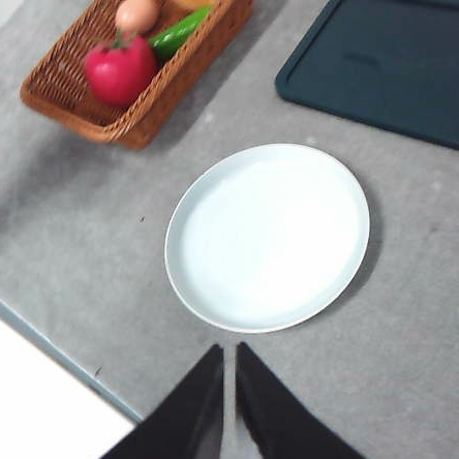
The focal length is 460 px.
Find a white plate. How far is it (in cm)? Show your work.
Position in the image: (267, 236)
Opposite edges: (165, 238), (368, 238)
Apparent span = 368 - 165 = 203 px
Real span: about 18.6 cm
Depth = focal length * real span / apparent span = 460 * 18.6 / 203 = 42.1 cm
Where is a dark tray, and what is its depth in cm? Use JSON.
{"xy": [426, 77], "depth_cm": 43.7}
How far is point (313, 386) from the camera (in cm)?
35.7
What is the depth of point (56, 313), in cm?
47.4
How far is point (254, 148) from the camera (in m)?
0.454
